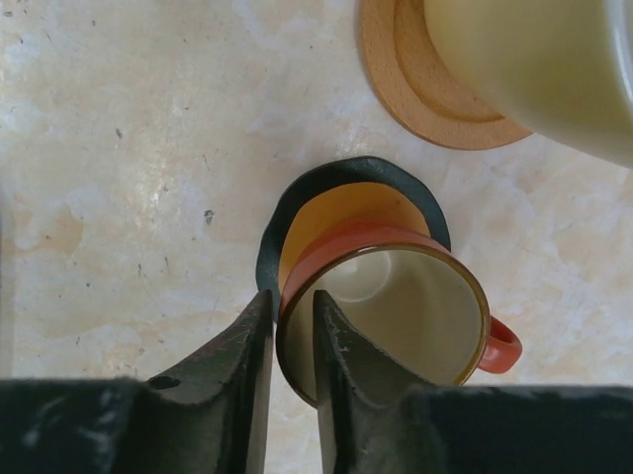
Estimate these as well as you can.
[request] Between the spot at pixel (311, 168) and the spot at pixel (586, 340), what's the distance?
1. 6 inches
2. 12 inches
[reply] 1
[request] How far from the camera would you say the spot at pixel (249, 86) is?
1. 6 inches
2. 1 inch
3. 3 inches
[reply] 1
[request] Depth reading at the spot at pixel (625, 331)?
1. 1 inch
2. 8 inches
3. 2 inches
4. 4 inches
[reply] 2
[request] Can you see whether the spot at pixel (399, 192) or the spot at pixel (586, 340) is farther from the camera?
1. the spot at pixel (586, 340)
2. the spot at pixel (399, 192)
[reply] 1
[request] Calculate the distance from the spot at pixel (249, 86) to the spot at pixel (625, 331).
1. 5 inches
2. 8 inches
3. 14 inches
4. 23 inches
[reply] 2
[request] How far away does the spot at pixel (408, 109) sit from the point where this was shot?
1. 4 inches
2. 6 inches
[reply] 2
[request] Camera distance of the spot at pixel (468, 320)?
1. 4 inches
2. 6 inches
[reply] 2
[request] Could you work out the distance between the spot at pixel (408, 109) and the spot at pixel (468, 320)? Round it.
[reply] 3 inches
